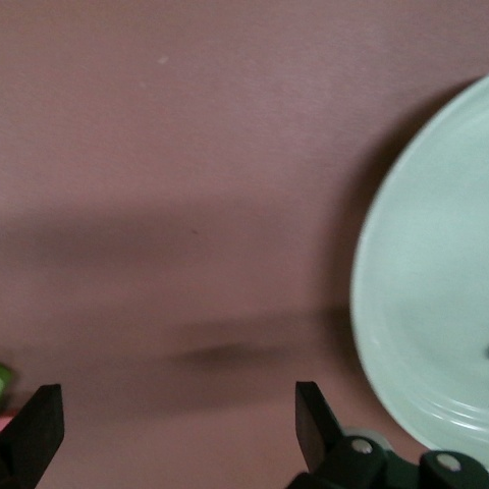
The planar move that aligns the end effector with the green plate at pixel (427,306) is 4.8 inches to the right and 1.0 inches up.
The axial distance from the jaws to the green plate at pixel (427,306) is 1.3 inches.
